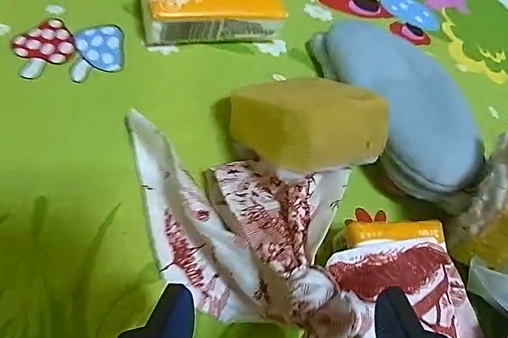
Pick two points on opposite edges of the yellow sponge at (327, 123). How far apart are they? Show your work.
True span ≈ 7.1 cm
Edge pixels: (228, 133), (388, 117)
Span in the image = sqrt((388 - 228)^2 + (133 - 117)^2) = 161 px
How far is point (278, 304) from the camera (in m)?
0.151
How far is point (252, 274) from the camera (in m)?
0.156
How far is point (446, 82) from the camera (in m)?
0.231
